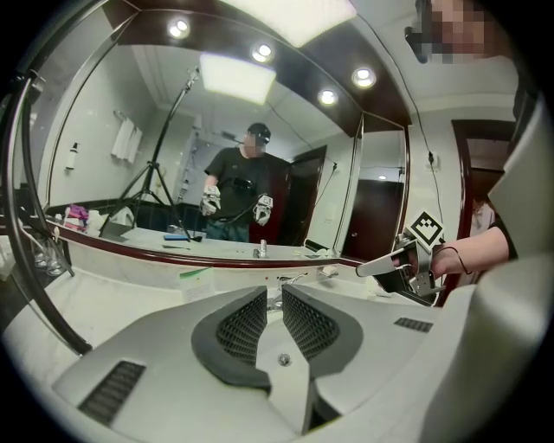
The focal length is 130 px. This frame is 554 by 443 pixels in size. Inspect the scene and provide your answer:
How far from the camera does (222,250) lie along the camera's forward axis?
788 millimetres

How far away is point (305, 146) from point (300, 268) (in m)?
1.653

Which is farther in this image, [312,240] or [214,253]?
[312,240]

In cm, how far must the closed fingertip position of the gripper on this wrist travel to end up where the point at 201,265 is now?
35.3

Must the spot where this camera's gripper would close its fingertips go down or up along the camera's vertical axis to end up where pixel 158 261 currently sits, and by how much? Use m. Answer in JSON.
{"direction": "down", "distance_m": 0.072}

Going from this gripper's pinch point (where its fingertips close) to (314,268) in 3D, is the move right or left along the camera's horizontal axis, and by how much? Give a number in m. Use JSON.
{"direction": "right", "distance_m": 0.193}

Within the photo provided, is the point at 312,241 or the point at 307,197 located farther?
the point at 307,197

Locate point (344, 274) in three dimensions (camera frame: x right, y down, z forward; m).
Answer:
(0.431, 0.340, 0.705)

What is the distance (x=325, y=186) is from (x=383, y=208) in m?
0.580

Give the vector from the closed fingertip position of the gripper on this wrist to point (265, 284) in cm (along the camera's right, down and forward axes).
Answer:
(-4.3, 20.6, 37.6)

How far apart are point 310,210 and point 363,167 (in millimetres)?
675

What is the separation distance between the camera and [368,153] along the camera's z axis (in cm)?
92.4

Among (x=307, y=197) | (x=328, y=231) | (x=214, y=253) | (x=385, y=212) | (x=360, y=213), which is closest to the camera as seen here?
(x=214, y=253)

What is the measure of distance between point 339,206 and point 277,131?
4.132ft

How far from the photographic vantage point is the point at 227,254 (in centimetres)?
74.4

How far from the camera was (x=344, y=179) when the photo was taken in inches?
41.80

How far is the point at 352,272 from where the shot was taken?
27.30 inches

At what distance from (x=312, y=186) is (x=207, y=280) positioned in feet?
4.523

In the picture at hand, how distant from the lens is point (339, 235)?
1.039 m

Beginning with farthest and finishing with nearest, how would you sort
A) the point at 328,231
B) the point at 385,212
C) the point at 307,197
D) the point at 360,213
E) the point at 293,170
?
the point at 293,170 → the point at 307,197 → the point at 328,231 → the point at 360,213 → the point at 385,212

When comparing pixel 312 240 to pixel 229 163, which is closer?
pixel 229 163

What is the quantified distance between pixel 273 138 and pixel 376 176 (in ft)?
4.790

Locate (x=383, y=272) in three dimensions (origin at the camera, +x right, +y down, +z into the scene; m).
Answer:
(0.207, 0.103, 0.195)

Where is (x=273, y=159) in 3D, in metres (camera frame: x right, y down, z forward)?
(-0.015, -0.846, 1.761)

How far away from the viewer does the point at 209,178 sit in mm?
885

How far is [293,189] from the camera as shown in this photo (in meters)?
1.807

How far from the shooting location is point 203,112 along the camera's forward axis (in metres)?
1.276
